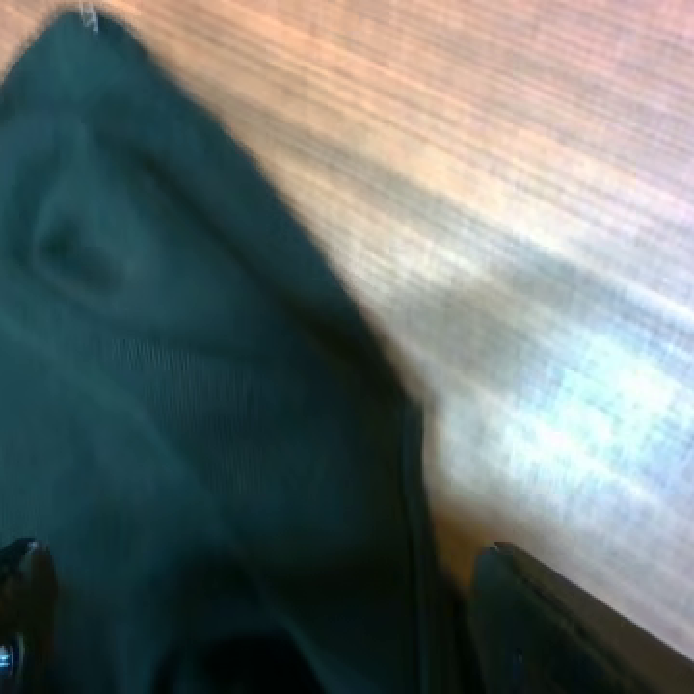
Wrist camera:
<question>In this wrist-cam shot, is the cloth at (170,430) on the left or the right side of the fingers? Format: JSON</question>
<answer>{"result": "left"}</answer>
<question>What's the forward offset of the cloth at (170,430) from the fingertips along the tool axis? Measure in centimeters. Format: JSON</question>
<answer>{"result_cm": 4.6}</answer>
